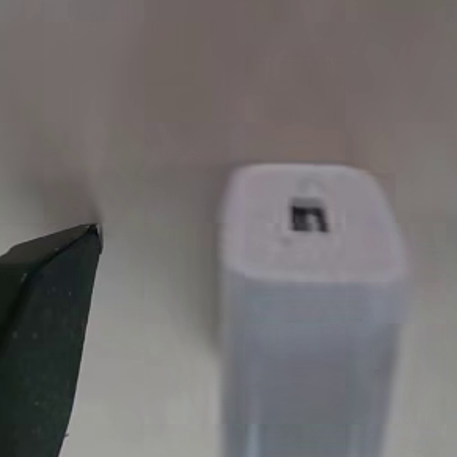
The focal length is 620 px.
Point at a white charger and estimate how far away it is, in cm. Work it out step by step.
Location: (310, 340)
Edges: (222, 362), (394, 362)
Size in the image = 394 - 222 = 172 px
Physical size ~ 2.3 cm
Depth = focal length * physical size / size in the image = 620 * 2.3 / 172 = 8.3 cm
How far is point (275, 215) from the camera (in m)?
0.088
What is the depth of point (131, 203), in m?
0.104
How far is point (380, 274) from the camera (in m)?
0.079
